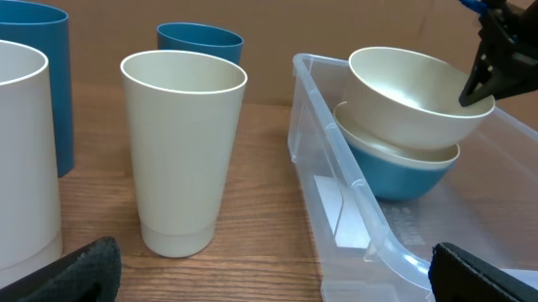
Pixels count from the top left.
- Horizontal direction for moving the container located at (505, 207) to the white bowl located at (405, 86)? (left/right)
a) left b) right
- a
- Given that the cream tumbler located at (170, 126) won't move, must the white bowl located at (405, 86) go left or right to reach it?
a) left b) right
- a
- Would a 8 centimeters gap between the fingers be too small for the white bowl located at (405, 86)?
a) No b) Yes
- b
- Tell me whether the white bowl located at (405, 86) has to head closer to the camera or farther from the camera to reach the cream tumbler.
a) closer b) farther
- a
